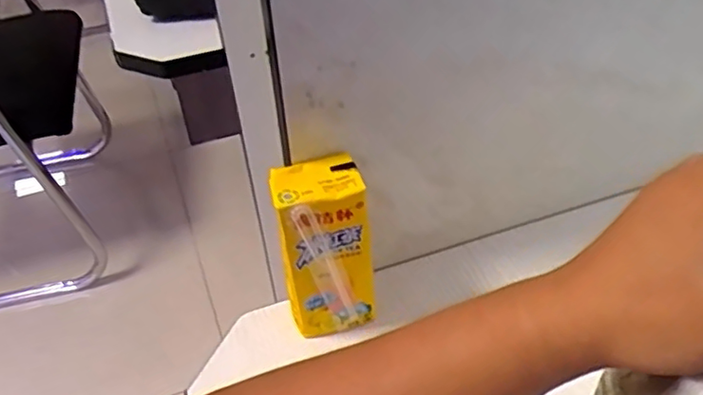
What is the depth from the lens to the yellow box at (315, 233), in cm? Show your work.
Edge pixels: (312, 159), (342, 331)
True span parallel to the image plane ≈ 11.5 cm
Apparent span = sqrt((342 - 312)^2 + (331 - 159)^2) = 175 px
Focal length ≈ 620 px
Depth = focal length * true span / apparent span = 620 * 11.5 / 175 = 40.7 cm
